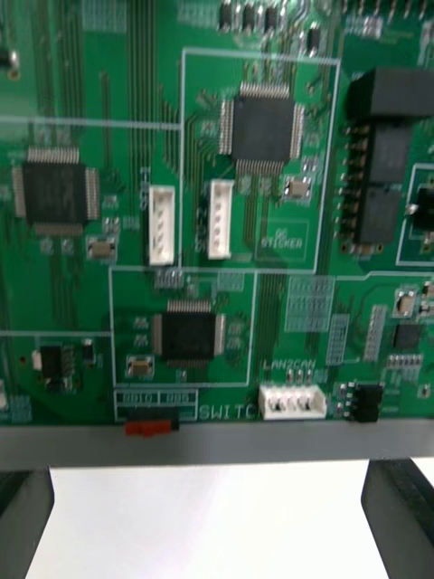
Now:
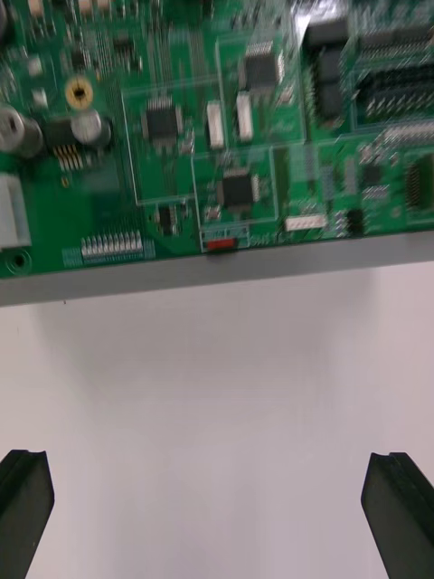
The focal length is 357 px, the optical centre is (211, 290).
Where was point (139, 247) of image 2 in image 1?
[2, 405]
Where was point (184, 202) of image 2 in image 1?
[91, 342]
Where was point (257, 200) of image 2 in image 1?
[220, 353]
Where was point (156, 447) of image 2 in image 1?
[54, 493]
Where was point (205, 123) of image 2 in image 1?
[144, 209]
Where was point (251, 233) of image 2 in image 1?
[203, 402]
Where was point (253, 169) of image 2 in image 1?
[221, 304]
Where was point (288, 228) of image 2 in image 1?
[264, 400]
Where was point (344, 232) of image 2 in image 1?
[348, 413]
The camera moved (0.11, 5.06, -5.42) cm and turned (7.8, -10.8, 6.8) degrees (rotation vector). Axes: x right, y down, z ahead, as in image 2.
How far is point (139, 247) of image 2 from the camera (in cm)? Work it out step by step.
In image 1: (2, 405)
Lens distortion: small
Corrected for the turn = (2, 405) rotated by (-7.8, 10.8, -6.8) degrees = (92, 469)
Disparity in y = 469 - 247 = 222 px
Pixels from centre = 469 - 290 = 179 px
Depth = (focal length * move down - pixels from centre * move ahead) / disparity = (357 * 5.06 - 179 * (-5.42)) / 222 = (1806.42 - (-970.18)) / 222 = 2776.6 / 222 = 12.5 cm
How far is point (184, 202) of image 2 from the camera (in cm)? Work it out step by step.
In image 1: (91, 342)
Lens distortion: small
Corrected for the turn = (91, 342) rotated by (-7.8, 10.8, -6.8) degrees = (169, 400)
Disparity in y = 400 - 202 = 198 px
Pixels from centre = 400 - 290 = 110 px
Depth = (focal length * move down - pixels from centre * move ahead) / disparity = (357 * 5.06 - 110 * (-5.42)) / 198 = (1806.42 - (-596.2)) / 198 = 2402.62 / 198 = 12.1 cm
